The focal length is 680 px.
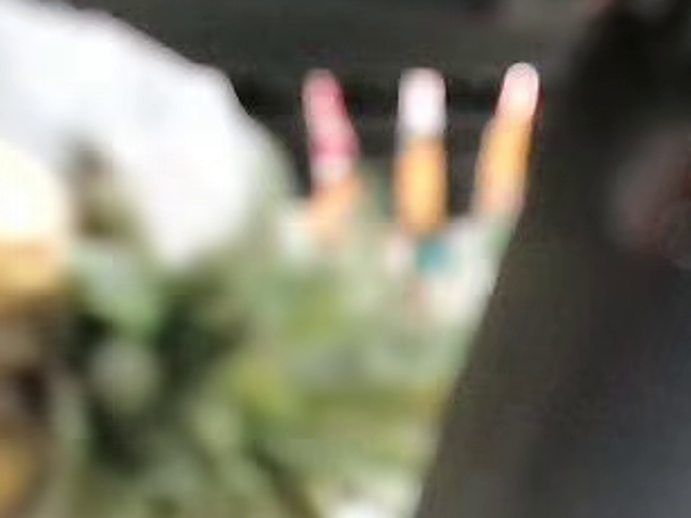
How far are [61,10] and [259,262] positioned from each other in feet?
0.284

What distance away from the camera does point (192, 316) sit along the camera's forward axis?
0.145m

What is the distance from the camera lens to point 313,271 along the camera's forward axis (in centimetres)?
14.7

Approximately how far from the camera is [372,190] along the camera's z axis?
145mm

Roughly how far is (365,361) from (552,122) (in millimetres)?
92

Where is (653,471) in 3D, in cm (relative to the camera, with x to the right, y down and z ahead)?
(2.8, 2.0, 5.9)

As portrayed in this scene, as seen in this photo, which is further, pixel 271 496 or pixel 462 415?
pixel 271 496

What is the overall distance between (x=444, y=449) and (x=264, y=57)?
4.7 cm

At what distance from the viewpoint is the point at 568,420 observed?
0.061m

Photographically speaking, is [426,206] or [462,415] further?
[426,206]

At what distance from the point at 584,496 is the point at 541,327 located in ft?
0.058

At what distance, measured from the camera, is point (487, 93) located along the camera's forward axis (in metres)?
0.119

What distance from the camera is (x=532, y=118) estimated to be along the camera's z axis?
0.063 m

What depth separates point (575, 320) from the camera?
0.059 metres

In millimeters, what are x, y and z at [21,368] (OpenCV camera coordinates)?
(-66, 23, 149)

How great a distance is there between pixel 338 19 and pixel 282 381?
0.309 feet

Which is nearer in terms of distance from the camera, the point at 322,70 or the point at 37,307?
the point at 322,70

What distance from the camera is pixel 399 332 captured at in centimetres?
14.4

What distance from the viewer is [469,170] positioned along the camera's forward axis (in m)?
0.138

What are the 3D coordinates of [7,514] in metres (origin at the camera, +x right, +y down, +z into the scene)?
(-0.067, 0.052, 0.145)

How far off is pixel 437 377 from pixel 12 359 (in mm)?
87
